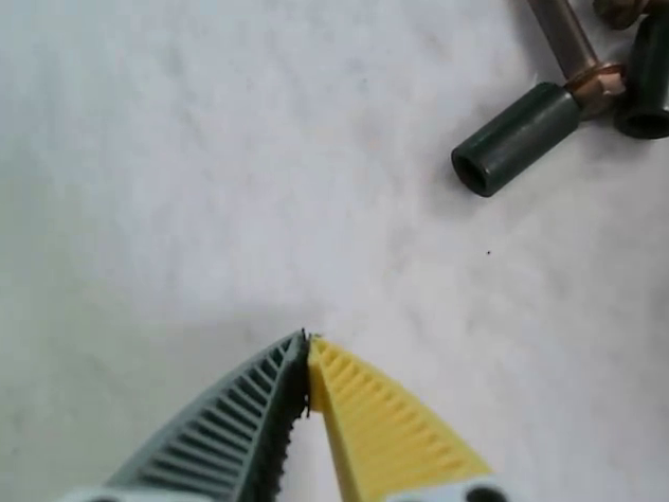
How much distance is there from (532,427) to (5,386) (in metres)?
0.161

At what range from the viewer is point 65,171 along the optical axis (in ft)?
0.535

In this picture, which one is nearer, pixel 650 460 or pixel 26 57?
pixel 650 460

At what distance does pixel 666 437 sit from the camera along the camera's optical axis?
0.436 feet

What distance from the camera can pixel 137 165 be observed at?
162mm

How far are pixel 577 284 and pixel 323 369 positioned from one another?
8.5 centimetres

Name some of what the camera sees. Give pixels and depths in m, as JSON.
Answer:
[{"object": "sleeve", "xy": [518, 138], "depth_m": 0.138}]

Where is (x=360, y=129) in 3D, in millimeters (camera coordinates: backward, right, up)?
(-159, 9, 40)

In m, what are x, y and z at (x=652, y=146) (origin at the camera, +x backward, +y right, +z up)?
(-0.151, 0.101, 0.033)

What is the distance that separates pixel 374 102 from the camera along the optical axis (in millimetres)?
160

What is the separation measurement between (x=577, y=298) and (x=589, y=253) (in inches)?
0.56

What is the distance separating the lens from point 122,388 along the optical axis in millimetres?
147

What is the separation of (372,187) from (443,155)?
2.5cm

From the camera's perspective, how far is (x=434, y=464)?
84mm

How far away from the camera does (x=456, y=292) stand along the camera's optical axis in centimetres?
14.6

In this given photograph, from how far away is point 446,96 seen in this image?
158 millimetres
